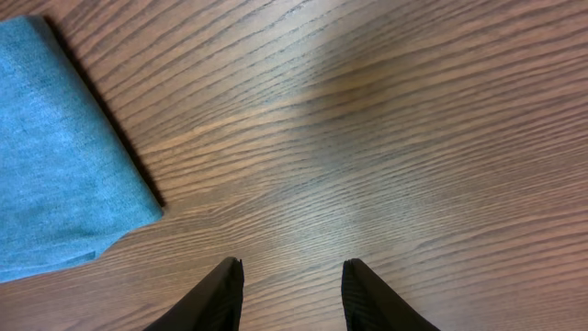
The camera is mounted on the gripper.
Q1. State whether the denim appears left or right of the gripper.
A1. Left, judging by the image.

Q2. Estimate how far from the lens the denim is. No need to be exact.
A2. Around 27 centimetres.

